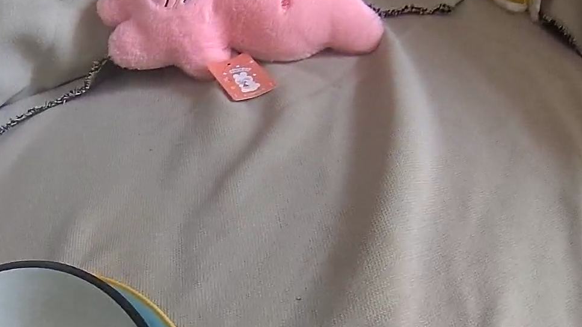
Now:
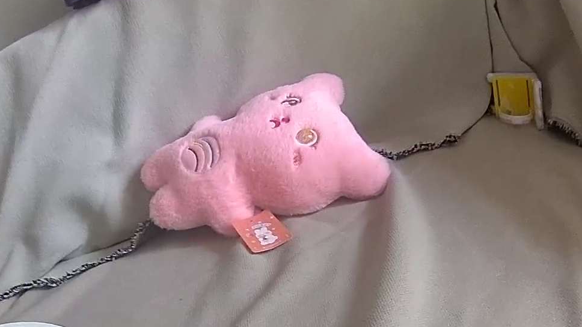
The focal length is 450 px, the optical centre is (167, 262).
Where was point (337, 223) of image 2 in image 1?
[326, 76]
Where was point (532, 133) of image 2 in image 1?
[527, 24]
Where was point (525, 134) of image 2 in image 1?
[520, 23]
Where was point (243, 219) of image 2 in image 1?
[219, 61]
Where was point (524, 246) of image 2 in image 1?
[527, 140]
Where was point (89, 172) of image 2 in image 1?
[37, 7]
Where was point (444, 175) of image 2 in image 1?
[439, 44]
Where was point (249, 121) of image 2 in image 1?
out of view
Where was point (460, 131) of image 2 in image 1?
[453, 3]
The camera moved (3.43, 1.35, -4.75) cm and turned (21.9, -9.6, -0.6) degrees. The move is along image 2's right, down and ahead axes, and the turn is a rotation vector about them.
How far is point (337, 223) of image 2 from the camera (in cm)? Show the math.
In image 1: (326, 76)
Lens distortion: too large to triangulate
Estimated depth ~ 38.2 cm
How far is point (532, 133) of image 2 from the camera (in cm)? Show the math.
In image 1: (527, 24)
Lens distortion: too large to triangulate
Estimated depth ~ 36.7 cm
